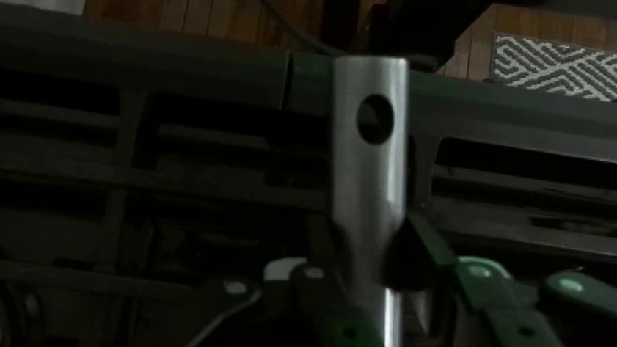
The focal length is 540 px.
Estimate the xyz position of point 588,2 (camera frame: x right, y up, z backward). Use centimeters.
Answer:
(23.9, 14.7, -48.7)

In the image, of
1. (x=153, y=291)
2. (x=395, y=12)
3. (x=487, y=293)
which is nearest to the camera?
(x=487, y=293)

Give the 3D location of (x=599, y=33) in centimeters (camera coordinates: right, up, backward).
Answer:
(75.0, 36.3, -147.1)

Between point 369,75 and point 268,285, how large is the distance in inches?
2.80

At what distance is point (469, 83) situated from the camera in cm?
29.0

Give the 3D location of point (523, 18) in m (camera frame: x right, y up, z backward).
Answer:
(0.549, 0.397, -1.443)

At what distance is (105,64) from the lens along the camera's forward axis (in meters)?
0.257

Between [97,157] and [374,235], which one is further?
[97,157]

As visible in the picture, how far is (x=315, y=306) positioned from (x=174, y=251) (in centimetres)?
18.9

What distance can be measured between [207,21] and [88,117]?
1.111 m

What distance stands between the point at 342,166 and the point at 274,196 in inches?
3.82

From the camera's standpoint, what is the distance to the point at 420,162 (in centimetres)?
27.7

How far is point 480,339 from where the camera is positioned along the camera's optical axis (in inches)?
4.65

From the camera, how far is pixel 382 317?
0.165 metres

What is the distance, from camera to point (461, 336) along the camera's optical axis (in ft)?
0.434

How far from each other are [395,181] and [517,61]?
4.516 feet

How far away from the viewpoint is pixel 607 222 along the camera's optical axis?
0.320 m

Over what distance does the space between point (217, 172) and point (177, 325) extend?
182 millimetres

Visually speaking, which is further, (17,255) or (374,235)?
(17,255)

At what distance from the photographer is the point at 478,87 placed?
289mm

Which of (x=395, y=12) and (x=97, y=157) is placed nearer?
(x=97, y=157)

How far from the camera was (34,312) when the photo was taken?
0.279 m

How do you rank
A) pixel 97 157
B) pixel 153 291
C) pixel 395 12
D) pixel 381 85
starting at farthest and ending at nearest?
1. pixel 395 12
2. pixel 97 157
3. pixel 153 291
4. pixel 381 85
